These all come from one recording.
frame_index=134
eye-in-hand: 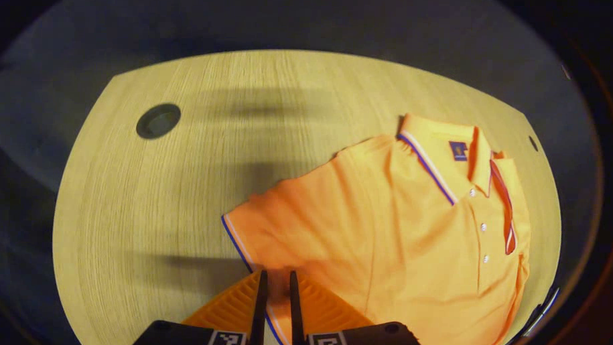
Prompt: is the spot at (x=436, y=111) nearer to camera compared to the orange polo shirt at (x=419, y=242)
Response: No.

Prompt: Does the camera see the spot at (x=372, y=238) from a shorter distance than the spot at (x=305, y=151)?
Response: Yes.

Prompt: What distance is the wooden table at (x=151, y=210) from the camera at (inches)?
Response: About 6.5 inches.

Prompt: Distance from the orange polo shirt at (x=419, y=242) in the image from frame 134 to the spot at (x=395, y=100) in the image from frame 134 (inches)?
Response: About 8.7 inches, straight-line.

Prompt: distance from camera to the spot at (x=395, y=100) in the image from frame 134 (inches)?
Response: 11.0 inches, roughly.

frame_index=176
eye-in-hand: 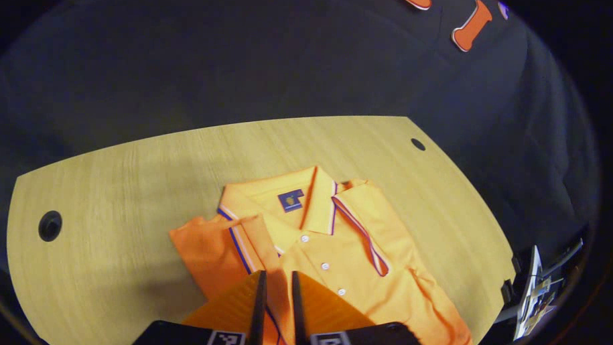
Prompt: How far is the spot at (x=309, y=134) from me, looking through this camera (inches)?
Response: The depth is 17.5 inches.

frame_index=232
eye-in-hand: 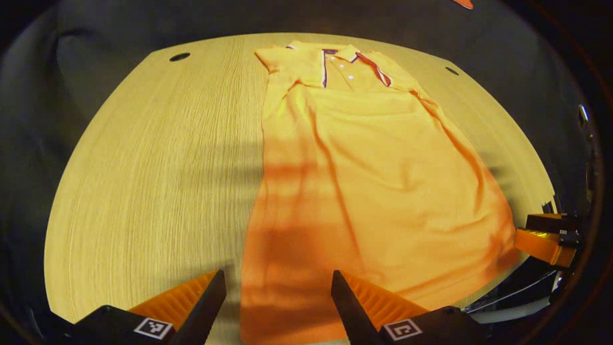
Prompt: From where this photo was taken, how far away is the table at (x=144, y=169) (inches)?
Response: The table at (x=144, y=169) sits about 8.9 inches away.

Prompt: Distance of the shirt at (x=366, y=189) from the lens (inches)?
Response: Somewhere near 9.2 inches.

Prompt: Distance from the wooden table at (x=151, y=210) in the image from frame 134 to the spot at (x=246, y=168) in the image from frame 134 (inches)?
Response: It's about 4.2 inches.

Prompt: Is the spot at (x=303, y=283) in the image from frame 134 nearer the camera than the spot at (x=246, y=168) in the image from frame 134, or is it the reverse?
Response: Going with the spot at (x=303, y=283) in the image from frame 134.

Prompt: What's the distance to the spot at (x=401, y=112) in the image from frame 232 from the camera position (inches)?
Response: Depth: 12.8 inches.

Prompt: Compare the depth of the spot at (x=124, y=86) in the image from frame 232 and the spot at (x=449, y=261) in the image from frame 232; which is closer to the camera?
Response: The closer one is the spot at (x=449, y=261) in the image from frame 232.

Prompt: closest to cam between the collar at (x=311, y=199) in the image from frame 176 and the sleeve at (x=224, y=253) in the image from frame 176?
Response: It's the sleeve.

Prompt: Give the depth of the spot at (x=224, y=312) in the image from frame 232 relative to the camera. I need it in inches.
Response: 5.8 inches.

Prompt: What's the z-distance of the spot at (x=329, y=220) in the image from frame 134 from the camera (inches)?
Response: Estimated at 7.1 inches.

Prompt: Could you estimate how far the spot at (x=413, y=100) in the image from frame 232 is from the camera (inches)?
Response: Somewhere near 14.2 inches.

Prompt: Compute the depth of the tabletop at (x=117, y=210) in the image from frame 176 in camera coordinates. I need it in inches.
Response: It's 8.2 inches away.

